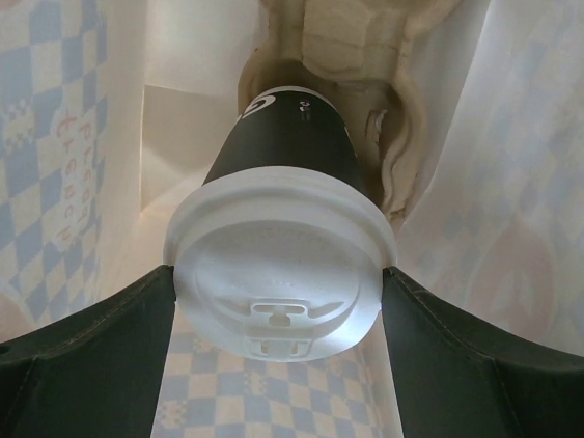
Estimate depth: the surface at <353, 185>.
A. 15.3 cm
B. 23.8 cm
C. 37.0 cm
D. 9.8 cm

A

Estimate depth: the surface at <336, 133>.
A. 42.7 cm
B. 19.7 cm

B

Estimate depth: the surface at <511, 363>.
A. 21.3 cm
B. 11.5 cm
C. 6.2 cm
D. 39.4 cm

C

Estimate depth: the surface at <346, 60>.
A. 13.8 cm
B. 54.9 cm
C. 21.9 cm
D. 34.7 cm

C

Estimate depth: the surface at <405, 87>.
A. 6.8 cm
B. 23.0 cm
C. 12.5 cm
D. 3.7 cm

B

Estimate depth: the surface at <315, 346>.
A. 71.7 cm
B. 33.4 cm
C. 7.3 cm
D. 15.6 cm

D

